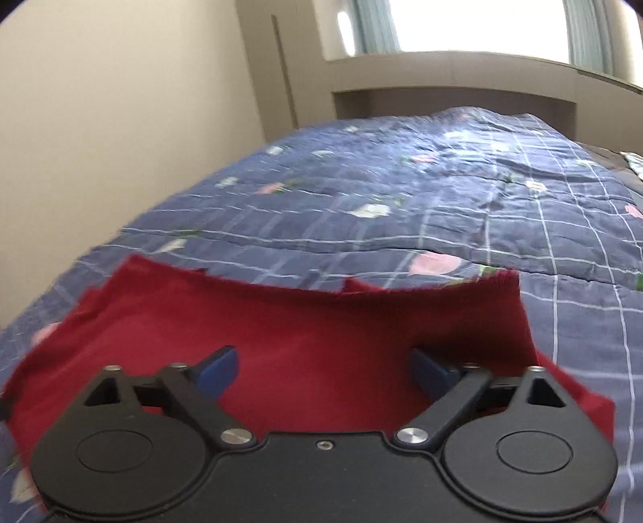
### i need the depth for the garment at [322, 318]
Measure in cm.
16.3 centimetres

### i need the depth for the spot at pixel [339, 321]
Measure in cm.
15.8 centimetres

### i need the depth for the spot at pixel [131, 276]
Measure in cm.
27.8 centimetres

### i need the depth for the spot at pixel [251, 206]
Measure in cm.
45.8 centimetres

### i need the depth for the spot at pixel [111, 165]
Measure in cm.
102.8 centimetres

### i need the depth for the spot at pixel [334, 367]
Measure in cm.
14.1 centimetres

